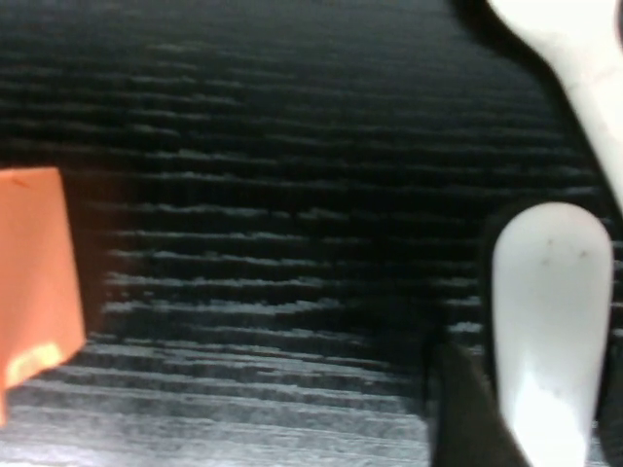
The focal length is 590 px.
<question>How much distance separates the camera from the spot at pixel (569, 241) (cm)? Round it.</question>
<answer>Looks like 12 cm.</answer>
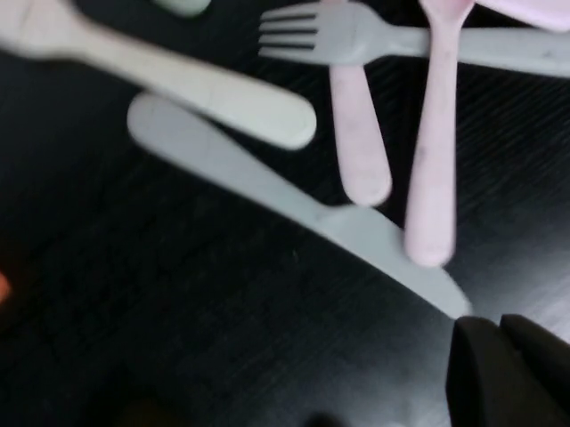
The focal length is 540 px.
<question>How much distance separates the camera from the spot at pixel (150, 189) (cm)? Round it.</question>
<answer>Looks like 24 cm.</answer>
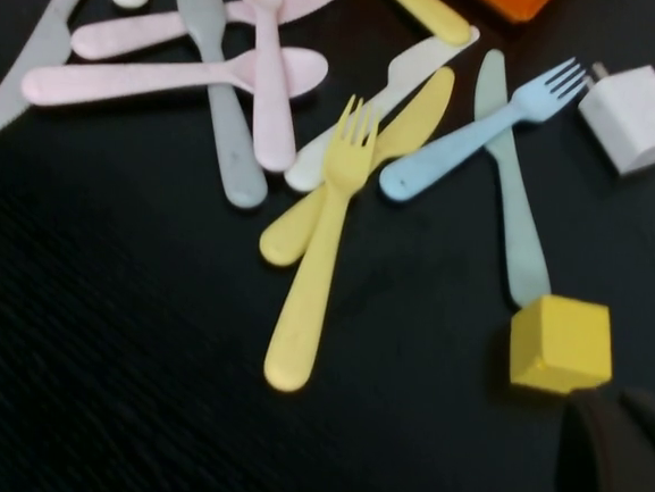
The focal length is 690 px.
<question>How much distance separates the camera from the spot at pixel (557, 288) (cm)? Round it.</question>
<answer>Looks like 37 cm.</answer>
